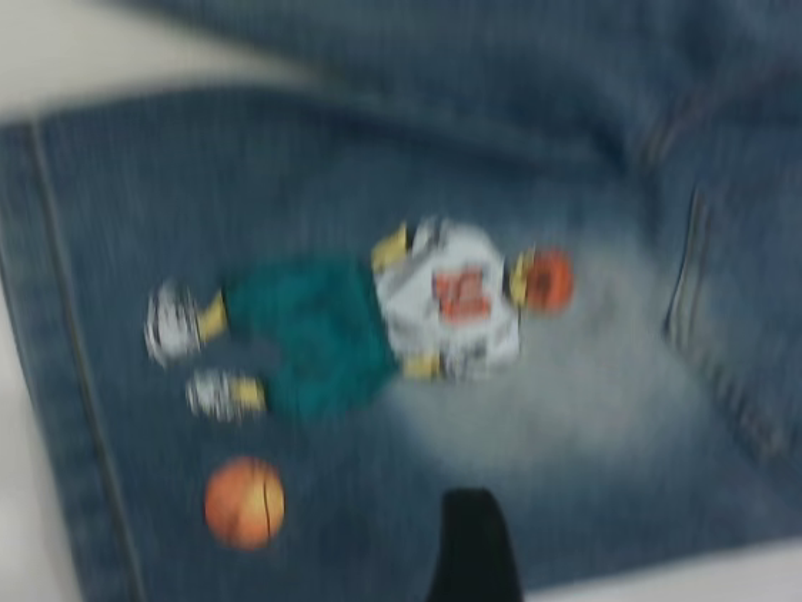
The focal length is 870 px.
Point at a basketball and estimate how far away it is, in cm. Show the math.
Position in the image: (246, 502)
Opposite edges: (244, 457), (244, 549)
Span in the image = 549 - 457 = 92 px
Physical span ≈ 2.7 cm
Distance from the camera = focal length * physical span / span in the image = 870 * 2.7 / 92 = 25.5 cm
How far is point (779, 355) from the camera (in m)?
0.30
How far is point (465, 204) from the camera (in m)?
0.28
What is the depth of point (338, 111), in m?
0.28
